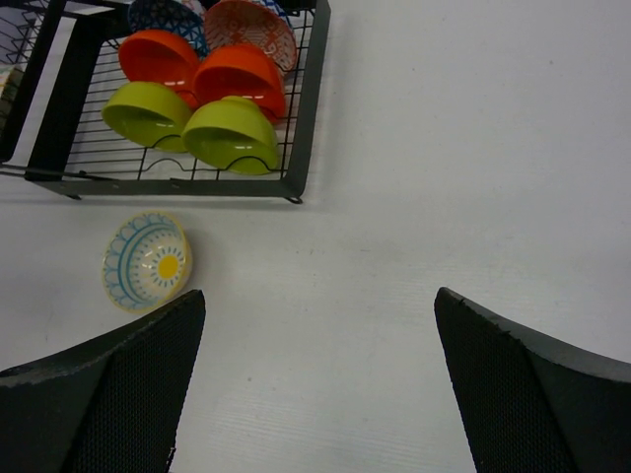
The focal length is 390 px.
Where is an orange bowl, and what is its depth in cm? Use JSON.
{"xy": [240, 69], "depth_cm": 41.4}
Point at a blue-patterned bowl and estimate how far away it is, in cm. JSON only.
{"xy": [148, 261], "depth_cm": 50.7}
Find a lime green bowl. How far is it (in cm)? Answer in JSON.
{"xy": [154, 107], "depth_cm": 44.2}
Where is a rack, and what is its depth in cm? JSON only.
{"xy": [80, 158], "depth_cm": 58.6}
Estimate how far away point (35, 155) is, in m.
0.536
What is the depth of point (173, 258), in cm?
49.6
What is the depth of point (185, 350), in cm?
12.7
